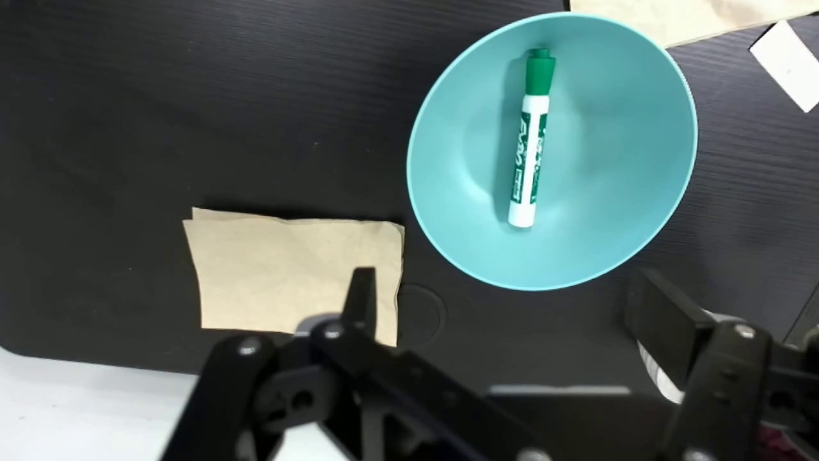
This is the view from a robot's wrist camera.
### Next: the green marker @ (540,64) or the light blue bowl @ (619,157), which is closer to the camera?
The green marker

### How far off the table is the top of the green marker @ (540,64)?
3.3 cm

